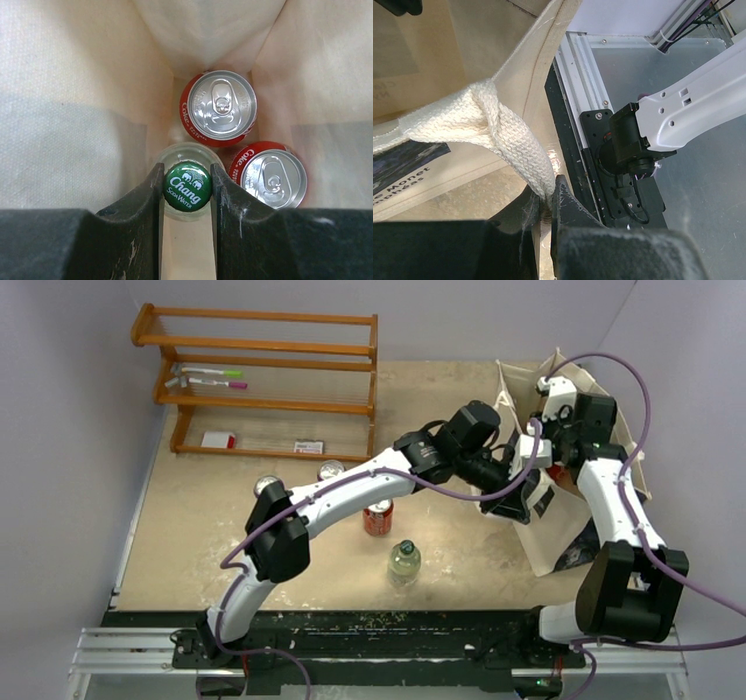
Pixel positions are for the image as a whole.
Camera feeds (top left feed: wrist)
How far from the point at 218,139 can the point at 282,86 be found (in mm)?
79

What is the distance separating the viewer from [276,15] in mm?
169

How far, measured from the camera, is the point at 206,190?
116 millimetres

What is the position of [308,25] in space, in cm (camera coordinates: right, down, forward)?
(7.2, -7.1, 13.7)

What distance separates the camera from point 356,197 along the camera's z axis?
135 mm

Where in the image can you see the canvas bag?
(70, 87)

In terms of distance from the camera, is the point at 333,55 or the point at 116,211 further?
the point at 333,55

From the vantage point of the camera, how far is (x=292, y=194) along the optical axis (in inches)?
6.97

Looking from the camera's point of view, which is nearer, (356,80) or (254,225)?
(254,225)

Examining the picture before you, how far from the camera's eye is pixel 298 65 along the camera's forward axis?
0.540 feet

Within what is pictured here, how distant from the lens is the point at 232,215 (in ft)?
0.220

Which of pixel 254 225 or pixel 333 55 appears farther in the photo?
pixel 333 55

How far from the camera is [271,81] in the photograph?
0.219m

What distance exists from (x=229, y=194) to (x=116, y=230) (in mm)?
56

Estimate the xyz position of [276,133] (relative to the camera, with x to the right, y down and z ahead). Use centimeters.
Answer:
(8.8, -0.9, 23.3)

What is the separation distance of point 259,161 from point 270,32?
0.367ft

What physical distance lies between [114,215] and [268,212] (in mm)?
48

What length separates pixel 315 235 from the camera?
3.2cm
